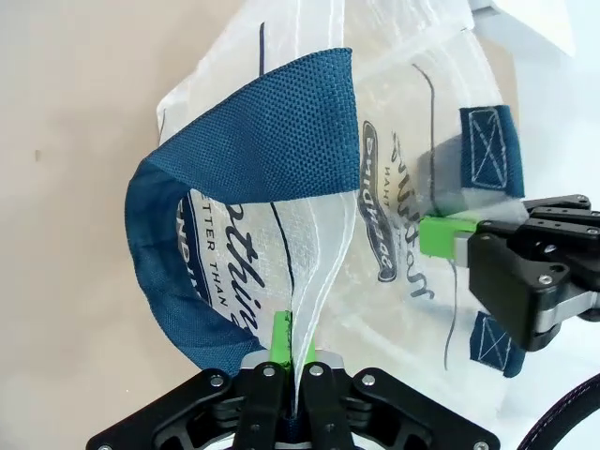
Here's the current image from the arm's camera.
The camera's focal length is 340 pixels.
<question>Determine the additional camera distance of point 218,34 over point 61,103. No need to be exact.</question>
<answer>6 centimetres</answer>
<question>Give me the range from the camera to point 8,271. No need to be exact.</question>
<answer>27 centimetres</answer>
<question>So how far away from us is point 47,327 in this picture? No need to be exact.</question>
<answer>30 centimetres</answer>
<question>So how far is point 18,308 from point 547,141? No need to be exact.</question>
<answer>105 centimetres</answer>
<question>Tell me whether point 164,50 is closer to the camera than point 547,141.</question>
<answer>Yes</answer>
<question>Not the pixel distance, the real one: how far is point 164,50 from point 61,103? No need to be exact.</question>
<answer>12 centimetres</answer>
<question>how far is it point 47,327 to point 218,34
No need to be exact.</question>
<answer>38 centimetres</answer>
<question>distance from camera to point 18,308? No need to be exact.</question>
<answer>28 centimetres</answer>
